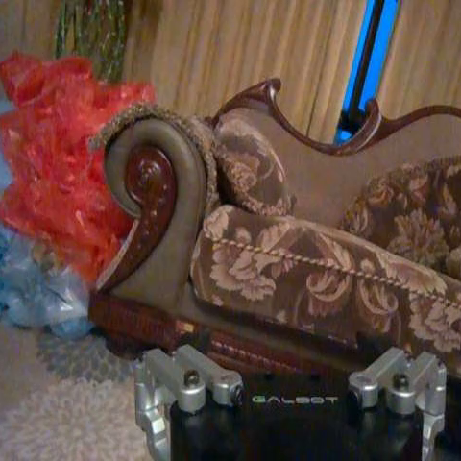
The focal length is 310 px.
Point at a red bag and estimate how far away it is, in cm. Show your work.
Position in the image: (59, 202)
Edges: (47, 241), (80, 58)
Span in pixels = sqrt((80 - 47)^2 + (241 - 58)^2) = 186 px
Actual span ≈ 66.0 cm
Depth = focal length * actual span / span in pixels = 310 * 66.0 / 186 = 110.0 cm
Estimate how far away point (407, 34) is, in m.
2.276
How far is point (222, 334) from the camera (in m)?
1.011
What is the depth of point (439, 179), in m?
1.593
